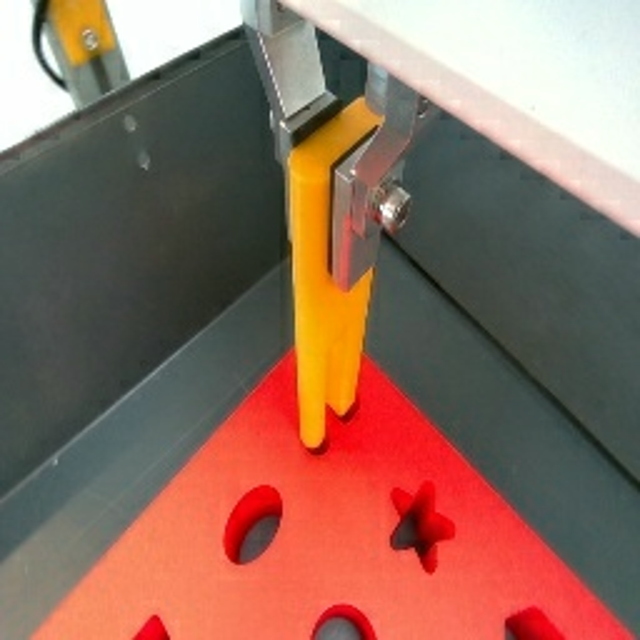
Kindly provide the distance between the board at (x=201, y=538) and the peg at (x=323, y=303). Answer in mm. 130 millimetres
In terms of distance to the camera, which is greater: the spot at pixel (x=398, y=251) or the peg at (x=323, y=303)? The spot at pixel (x=398, y=251)
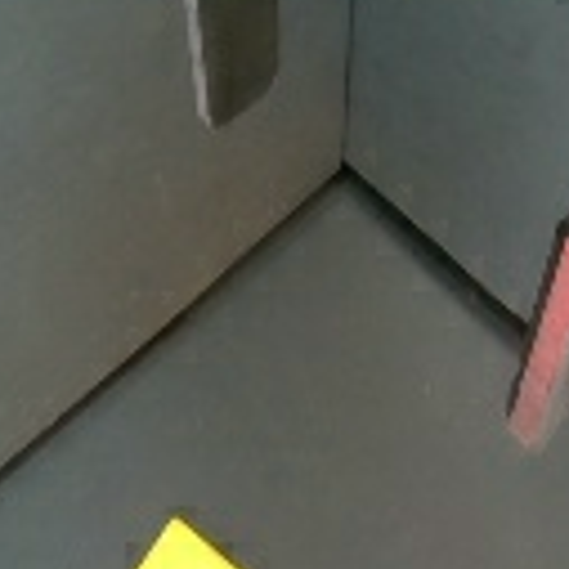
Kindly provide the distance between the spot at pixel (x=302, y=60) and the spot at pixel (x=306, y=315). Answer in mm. 112 millimetres
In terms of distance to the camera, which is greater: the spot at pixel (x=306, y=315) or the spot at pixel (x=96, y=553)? The spot at pixel (x=306, y=315)
